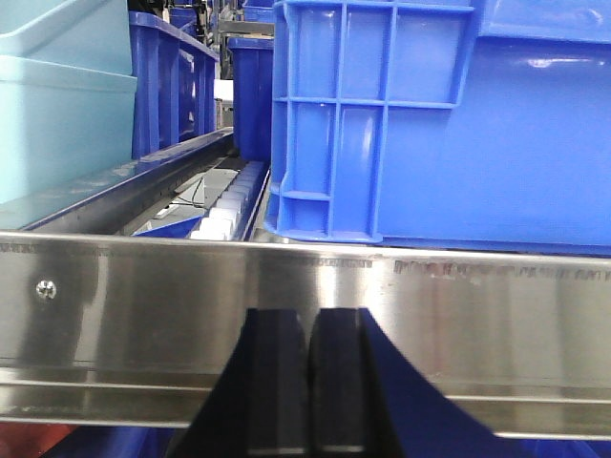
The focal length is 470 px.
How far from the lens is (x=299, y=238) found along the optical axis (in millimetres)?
283

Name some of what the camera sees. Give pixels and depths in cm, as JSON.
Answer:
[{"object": "dark blue ribbed bin", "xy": [439, 123], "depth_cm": 26.9}]

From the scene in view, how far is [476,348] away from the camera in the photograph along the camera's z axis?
231 millimetres

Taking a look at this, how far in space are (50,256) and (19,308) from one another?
0.030 metres

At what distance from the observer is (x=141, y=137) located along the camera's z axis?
52.7 cm

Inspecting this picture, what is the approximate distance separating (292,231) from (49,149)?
0.625ft

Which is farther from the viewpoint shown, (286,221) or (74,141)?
(74,141)

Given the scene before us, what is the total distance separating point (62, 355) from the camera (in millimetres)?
221

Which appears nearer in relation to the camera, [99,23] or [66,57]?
[66,57]

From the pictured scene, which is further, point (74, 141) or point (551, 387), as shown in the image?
point (74, 141)

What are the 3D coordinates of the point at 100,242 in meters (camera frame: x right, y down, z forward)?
(-0.092, 0.013, 0.212)

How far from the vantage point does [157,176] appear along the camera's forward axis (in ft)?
1.435

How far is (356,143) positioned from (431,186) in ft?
0.169

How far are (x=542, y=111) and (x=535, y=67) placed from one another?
0.025 meters

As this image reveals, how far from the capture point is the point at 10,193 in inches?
12.09

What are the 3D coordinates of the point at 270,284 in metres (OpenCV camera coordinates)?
(-0.017, 0.034, 0.226)

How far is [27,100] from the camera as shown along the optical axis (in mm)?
305

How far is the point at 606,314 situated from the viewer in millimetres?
226
